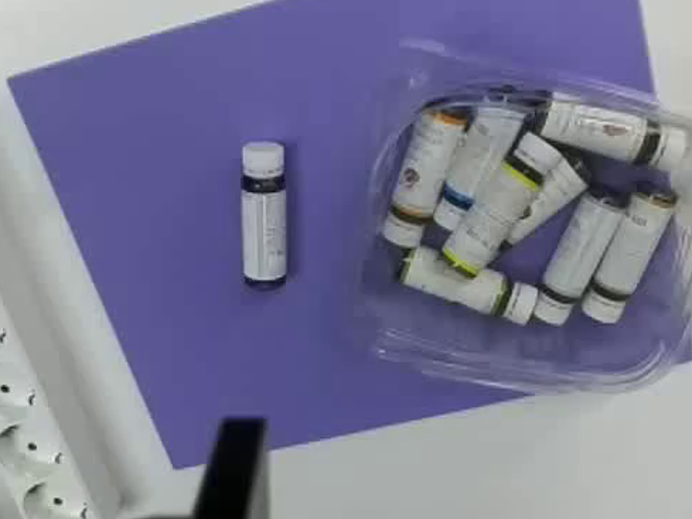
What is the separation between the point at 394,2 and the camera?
538mm

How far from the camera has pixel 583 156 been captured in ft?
1.793

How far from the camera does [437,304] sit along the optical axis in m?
0.589

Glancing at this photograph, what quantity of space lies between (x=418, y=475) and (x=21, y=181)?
29.6 cm

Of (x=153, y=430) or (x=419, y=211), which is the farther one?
(x=153, y=430)

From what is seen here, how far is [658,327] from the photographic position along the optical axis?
1.926 feet

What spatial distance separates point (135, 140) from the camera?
1.881 feet

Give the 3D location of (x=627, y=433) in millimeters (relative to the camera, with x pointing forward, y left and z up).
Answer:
(631, -174, -107)

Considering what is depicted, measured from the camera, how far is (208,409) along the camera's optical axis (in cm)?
63.7

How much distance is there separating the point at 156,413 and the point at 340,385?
11.7 cm

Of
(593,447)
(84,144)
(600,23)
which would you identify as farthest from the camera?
(593,447)

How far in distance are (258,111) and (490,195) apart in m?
0.132

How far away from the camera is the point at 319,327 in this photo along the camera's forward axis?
611mm

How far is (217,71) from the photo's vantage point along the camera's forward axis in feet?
1.828

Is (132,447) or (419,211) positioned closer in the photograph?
(419,211)

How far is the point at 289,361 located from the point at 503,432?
0.458 feet

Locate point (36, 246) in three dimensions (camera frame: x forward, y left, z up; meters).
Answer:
(0.600, 0.177, 0.007)

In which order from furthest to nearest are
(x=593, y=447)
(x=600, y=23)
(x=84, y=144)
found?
(x=593, y=447) > (x=84, y=144) > (x=600, y=23)

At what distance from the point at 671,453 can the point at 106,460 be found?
35.5 centimetres

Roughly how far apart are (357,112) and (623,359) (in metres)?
0.209

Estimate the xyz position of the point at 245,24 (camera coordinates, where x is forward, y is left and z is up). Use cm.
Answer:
(54.7, 5.1, 12.0)

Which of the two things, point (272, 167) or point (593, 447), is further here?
point (593, 447)

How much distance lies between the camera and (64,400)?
61.6cm
